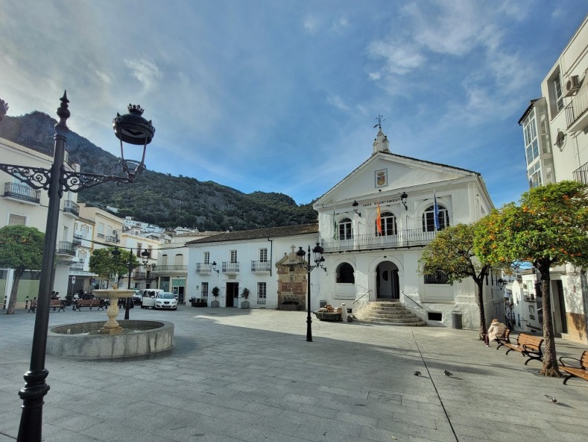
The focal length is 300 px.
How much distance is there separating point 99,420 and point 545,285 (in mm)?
8790

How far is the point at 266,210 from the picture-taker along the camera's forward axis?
234 ft

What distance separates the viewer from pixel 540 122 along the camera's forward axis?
2141 cm

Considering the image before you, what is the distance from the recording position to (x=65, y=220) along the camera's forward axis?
73.9 feet

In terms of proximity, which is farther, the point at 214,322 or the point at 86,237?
the point at 86,237

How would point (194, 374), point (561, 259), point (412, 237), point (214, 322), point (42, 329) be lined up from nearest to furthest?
point (42, 329)
point (194, 374)
point (561, 259)
point (214, 322)
point (412, 237)

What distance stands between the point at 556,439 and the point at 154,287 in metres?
39.6

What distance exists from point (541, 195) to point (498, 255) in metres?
1.58

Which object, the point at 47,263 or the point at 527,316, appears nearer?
the point at 47,263

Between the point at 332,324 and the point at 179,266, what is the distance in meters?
23.3

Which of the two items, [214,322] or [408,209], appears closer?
[214,322]

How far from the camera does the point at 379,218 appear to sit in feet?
66.4

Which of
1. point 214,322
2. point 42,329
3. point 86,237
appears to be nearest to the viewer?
point 42,329

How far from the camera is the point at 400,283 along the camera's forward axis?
19057mm

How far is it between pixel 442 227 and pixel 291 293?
1212 centimetres

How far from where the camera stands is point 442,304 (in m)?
17.4

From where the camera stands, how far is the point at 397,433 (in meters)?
3.75

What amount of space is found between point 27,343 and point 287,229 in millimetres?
20514

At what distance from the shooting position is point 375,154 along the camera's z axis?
72.1 feet

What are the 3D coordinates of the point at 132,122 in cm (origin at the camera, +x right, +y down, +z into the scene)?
(-201, -119, 372)

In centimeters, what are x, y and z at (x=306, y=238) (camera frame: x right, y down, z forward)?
(93, 156, 2473)

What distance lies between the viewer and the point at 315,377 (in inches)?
237

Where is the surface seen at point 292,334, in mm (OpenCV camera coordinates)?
(-98, 4672, 12049)
